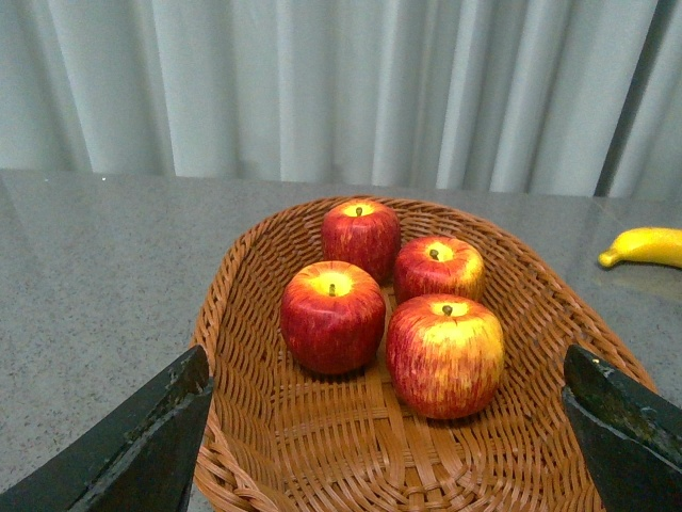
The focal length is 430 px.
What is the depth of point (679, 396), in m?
0.296
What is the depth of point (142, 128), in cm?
66.9
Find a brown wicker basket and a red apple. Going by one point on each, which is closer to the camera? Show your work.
Brown wicker basket: at (296, 442), depth ≈ 24.0 cm
Red apple: at (432, 264), depth ≈ 30.5 cm
Depths: 24.0 < 30.5
Closer: brown wicker basket
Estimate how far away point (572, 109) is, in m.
0.610
